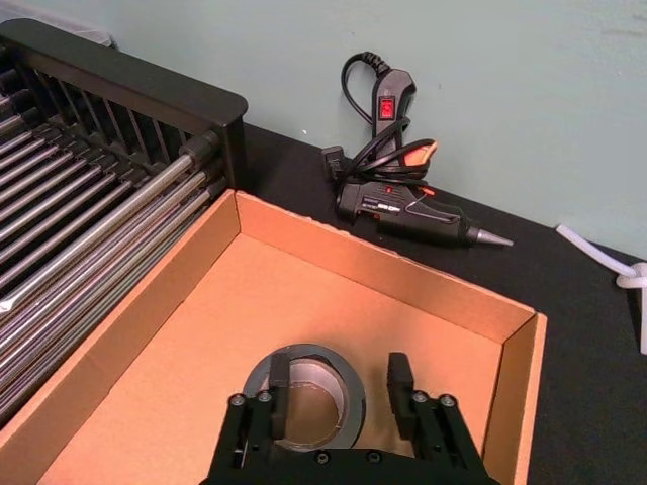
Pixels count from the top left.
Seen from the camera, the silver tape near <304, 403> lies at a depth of twenty-one centimetres.
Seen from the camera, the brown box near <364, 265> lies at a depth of twenty-five centimetres.
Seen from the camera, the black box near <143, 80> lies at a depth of twenty-five centimetres.
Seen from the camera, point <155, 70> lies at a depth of twenty-six centimetres.
